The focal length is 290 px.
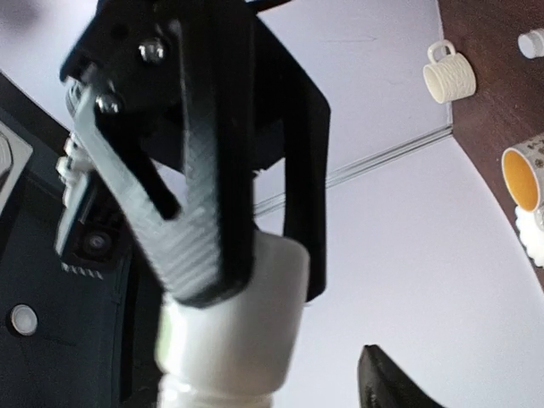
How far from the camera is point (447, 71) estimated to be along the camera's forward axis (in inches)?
18.14

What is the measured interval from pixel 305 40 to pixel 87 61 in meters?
0.599

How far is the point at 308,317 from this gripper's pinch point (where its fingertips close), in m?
0.705

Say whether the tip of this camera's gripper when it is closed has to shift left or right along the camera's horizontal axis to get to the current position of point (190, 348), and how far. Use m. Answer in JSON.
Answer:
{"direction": "left", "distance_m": 0.019}

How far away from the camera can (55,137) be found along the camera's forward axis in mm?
1811

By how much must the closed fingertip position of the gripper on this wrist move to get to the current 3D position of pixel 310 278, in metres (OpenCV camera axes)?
(0.007, -0.035, -0.016)

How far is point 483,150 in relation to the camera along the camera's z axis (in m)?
0.575

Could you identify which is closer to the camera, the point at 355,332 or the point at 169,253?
the point at 169,253

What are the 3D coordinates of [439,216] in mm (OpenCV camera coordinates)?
(432, 11, 696)

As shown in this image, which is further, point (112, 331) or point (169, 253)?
point (112, 331)

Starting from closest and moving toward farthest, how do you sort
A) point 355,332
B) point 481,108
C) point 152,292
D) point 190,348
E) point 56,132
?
point 190,348
point 481,108
point 355,332
point 56,132
point 152,292

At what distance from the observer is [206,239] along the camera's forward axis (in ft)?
0.158

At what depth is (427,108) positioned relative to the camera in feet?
2.387

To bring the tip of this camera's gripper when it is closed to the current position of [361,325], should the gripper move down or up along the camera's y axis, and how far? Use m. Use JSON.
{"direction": "down", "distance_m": 0.235}

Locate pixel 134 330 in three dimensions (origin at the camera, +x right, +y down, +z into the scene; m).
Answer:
(-1.230, 1.000, 2.076)

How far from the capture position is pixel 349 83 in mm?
662

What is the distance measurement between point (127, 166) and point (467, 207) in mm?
808

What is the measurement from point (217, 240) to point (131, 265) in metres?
2.692

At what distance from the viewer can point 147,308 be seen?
2297mm

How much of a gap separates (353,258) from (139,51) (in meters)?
0.767

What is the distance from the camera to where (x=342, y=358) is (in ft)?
2.123

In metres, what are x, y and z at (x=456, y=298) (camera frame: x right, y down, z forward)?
(0.420, 0.206, 0.574)

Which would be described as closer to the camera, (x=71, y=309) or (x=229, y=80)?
(x=229, y=80)

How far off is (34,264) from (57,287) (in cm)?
24.5

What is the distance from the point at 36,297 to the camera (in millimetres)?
1456

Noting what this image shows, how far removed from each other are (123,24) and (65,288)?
2323 mm

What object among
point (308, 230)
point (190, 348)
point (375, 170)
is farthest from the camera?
point (375, 170)
